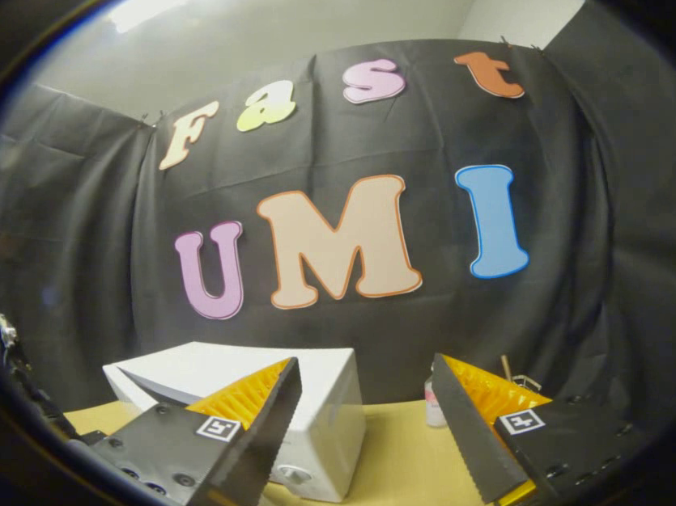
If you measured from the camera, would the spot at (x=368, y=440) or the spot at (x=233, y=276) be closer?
The spot at (x=368, y=440)
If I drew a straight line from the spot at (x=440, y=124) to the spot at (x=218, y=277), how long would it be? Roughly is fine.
77 cm
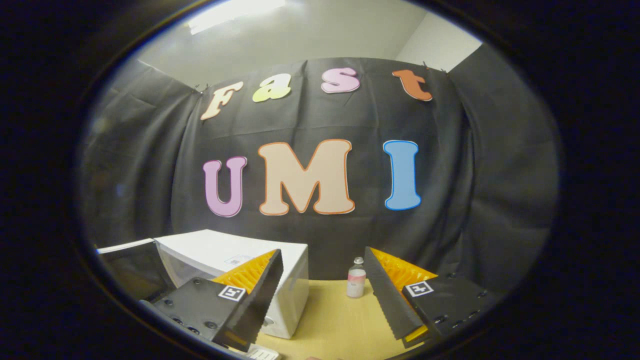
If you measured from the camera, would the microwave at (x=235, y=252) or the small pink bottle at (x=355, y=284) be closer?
The microwave
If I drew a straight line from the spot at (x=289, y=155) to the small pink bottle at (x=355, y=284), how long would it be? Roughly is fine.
57 cm
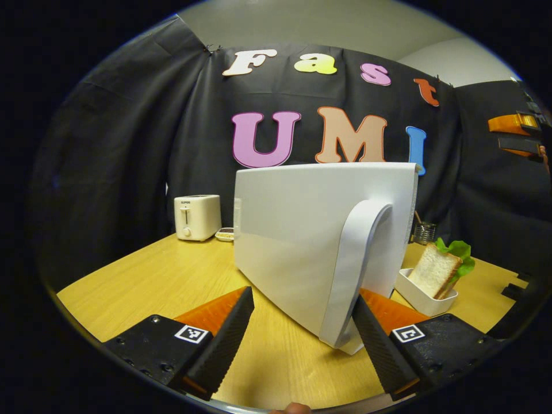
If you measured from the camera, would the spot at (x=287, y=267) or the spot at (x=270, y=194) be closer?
The spot at (x=287, y=267)
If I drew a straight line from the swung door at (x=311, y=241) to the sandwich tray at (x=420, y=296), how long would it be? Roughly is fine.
23 cm
